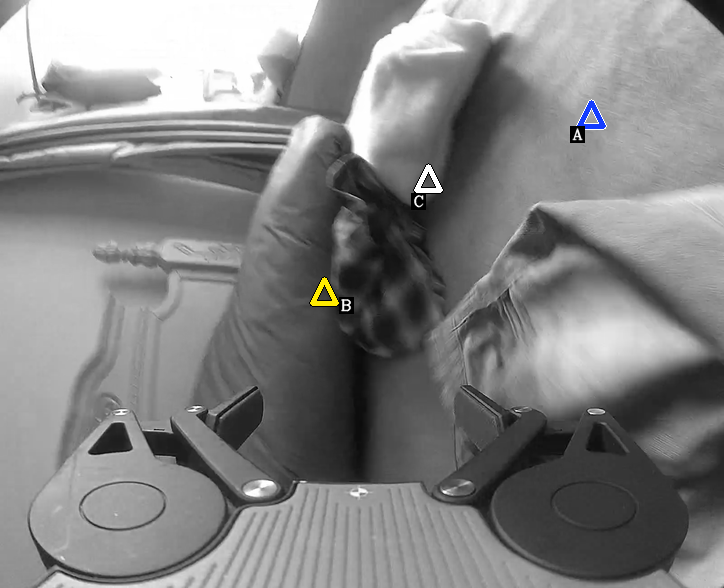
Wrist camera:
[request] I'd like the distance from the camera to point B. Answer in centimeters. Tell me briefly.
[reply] Around 48.6 cm.
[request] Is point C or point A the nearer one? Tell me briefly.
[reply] It's point A.
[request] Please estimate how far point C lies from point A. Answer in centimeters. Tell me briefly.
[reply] About 20.6 cm.
